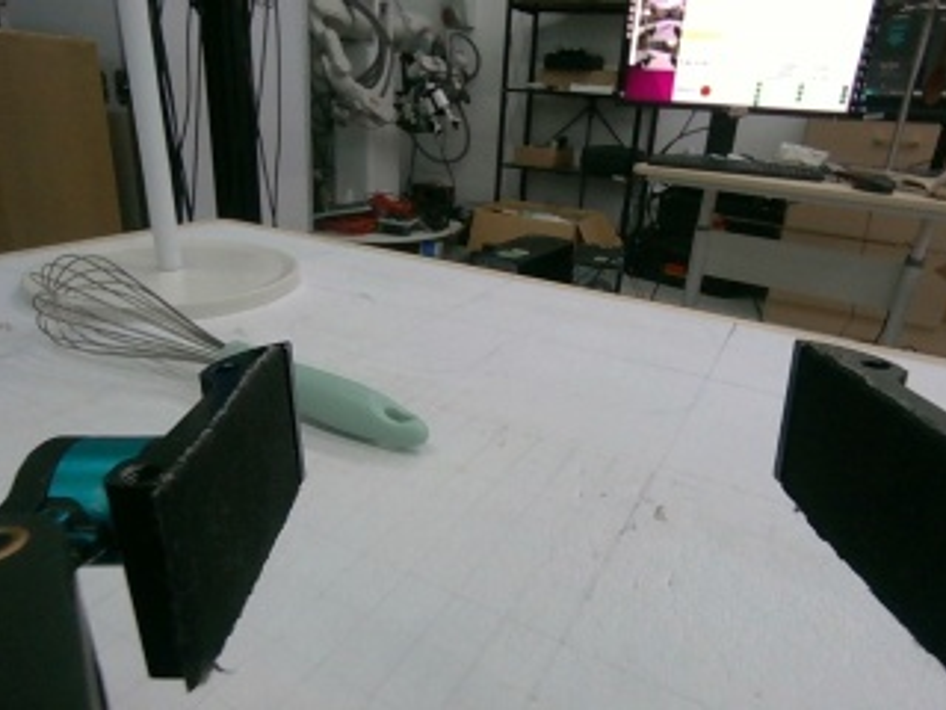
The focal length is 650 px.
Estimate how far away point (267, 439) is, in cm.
9.0
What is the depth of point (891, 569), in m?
0.083
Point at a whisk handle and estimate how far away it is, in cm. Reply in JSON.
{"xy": [341, 403], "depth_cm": 31.3}
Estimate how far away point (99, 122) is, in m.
1.376
